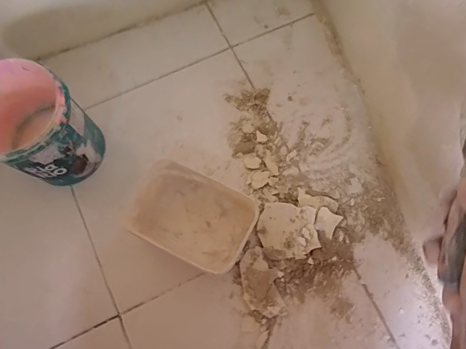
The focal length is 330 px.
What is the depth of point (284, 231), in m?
0.587
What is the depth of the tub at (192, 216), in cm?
58.3
